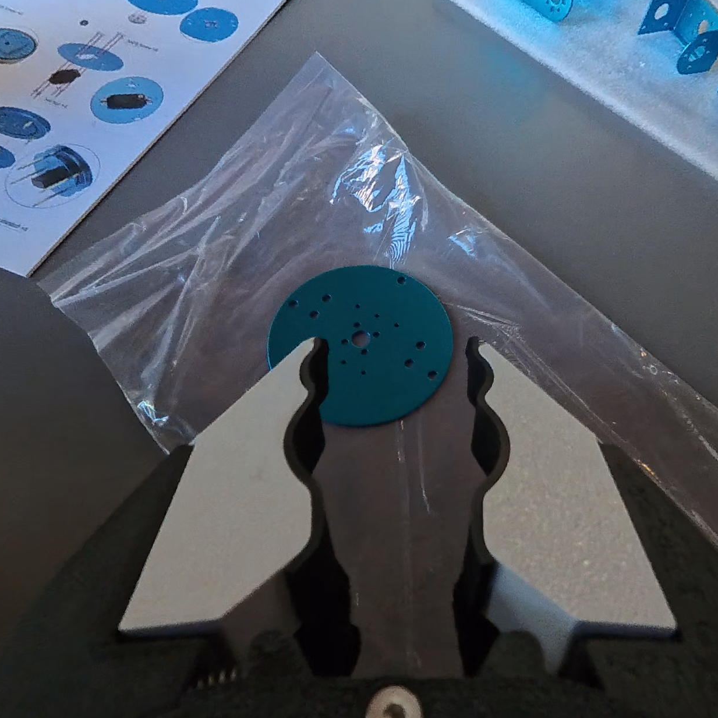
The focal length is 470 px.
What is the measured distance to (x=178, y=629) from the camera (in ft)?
0.203

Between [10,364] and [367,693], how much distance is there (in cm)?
22.4

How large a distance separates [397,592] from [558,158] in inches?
9.11

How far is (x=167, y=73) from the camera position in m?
0.305

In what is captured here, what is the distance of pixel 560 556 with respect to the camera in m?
0.066

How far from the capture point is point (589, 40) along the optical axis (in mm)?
292

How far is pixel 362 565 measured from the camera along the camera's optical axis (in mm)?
162

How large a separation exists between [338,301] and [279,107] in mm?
110

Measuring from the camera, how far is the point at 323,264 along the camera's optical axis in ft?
0.751

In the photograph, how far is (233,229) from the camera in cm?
24.0

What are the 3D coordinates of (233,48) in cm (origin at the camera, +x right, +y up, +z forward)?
(-7.3, 18.8, 31.4)

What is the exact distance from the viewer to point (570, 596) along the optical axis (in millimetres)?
60

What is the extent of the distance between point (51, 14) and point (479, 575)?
0.420 meters

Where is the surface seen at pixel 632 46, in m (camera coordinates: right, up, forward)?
(0.169, 0.189, 0.287)

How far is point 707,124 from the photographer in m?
0.252

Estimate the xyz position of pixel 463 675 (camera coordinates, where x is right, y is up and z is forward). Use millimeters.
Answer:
(35, -104, 142)
